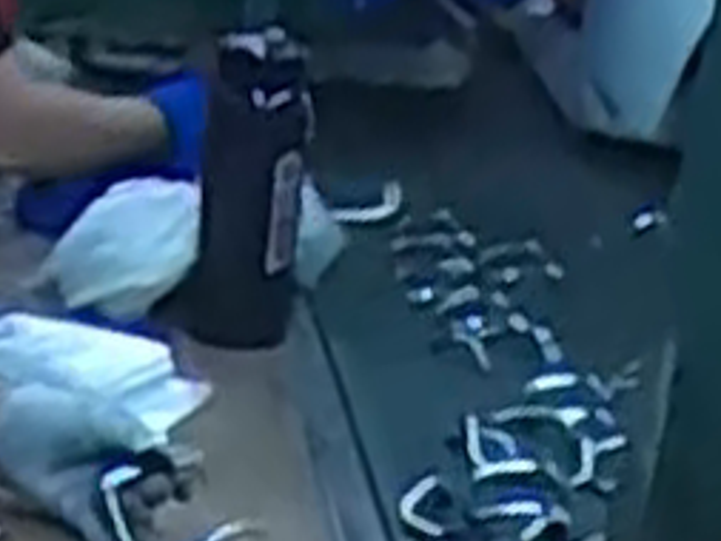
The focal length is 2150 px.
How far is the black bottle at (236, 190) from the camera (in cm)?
166.3
